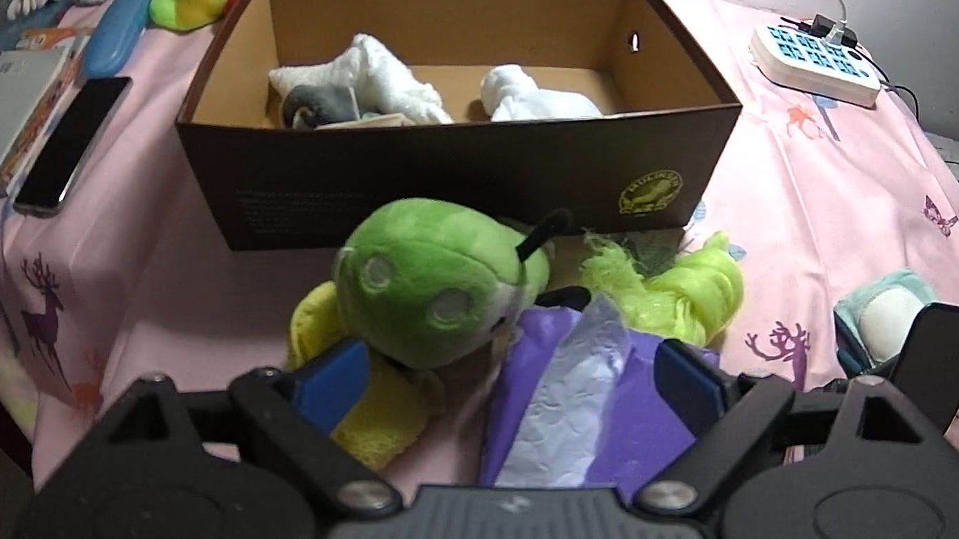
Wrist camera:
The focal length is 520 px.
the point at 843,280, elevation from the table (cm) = 0.0
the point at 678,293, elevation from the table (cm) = 4.4
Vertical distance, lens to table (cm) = 27.5
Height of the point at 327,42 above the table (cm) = 3.4
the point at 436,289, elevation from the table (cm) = 10.0
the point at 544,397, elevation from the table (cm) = 7.8
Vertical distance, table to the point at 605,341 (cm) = 7.5
